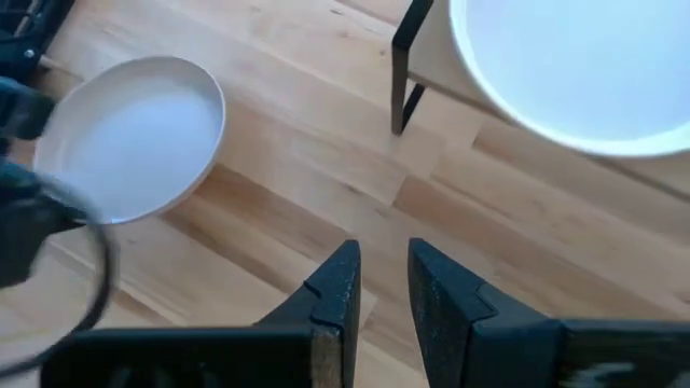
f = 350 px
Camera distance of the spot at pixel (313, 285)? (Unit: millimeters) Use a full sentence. The spot at pixel (313, 285) appears at a camera distance of 73mm.
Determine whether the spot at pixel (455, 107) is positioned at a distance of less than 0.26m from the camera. No.
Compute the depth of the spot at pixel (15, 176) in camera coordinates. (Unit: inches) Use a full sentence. Relative to the camera, the spot at pixel (15, 176) sits at a depth of 9.5in.
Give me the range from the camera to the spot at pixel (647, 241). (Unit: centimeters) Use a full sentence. The spot at pixel (647, 241) has a depth from the camera of 33.2cm.
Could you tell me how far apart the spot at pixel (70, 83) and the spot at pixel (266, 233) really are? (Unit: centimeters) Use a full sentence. From the spot at pixel (70, 83) to the spot at pixel (266, 233) it is 31.7cm.
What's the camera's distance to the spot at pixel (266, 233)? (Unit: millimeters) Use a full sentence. Looking through the camera, the spot at pixel (266, 233) is about 376mm away.
